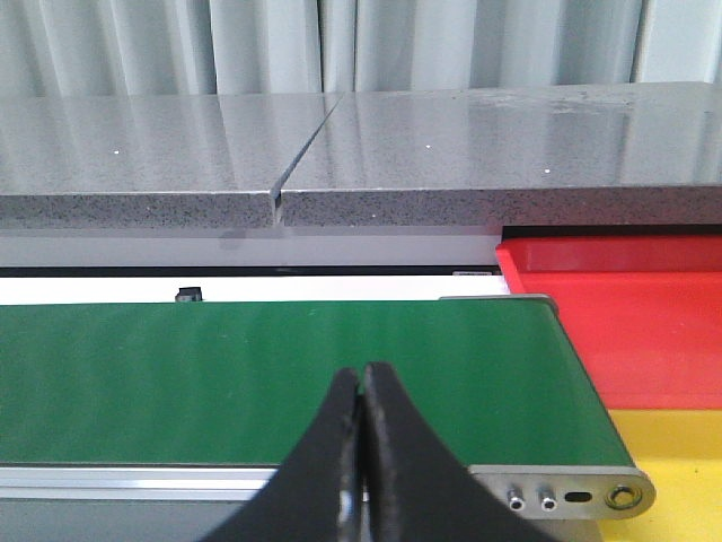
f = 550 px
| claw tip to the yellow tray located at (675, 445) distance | 30 centimetres |
